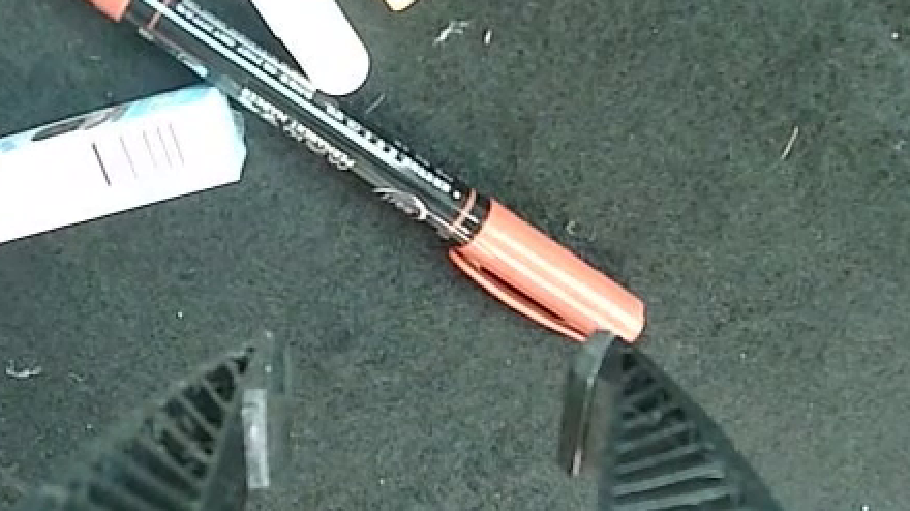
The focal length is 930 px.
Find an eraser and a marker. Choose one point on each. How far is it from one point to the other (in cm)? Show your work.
Eraser: pixel (174, 143), depth ≈ 17.5 cm
Marker: pixel (505, 253), depth ≈ 19.1 cm
Gap in the image plane ≈ 6.8 cm
Depth gap = 19.1 − 17.5 = 1.6 cm
Straight-line distance = √(gap in the image plane² + depth gap²) = √(6.8² + 1.6²) = 7.0 cm
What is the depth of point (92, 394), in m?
0.212
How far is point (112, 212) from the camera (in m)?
0.197
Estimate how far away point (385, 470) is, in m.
0.220
